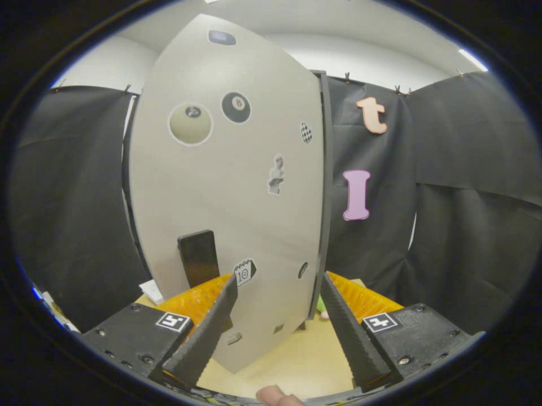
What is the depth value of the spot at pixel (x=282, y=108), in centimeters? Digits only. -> 26.5
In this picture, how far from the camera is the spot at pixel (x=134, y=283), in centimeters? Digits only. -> 82.2
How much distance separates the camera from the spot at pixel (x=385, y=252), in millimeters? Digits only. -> 971
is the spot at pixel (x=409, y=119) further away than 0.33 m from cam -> yes
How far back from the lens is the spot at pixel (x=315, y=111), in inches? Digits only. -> 13.6
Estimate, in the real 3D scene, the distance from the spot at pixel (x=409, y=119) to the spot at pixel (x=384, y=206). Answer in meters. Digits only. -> 0.694
